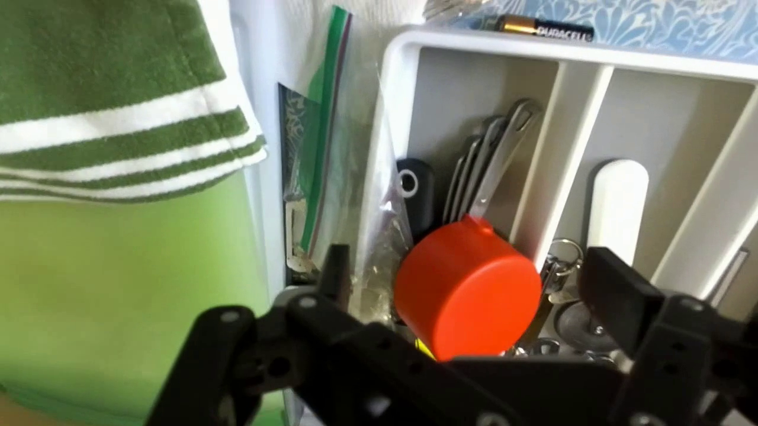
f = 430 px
required jaw opening for the red cup seen at [466, 281]: 96 millimetres.
viewer distance to the red cup seen at [466, 281]: 249 millimetres.
farthest of the striped cloth seen at [130, 128] and the pale plastic utensil tray seen at [651, 108]: The pale plastic utensil tray.
